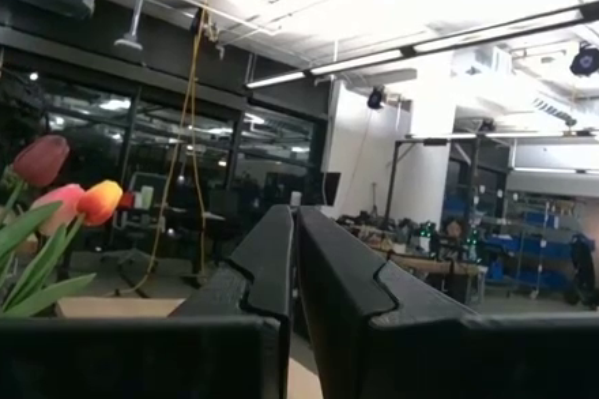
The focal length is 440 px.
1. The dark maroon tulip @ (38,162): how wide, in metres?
0.046 metres
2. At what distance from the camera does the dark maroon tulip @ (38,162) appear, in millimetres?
378 millimetres
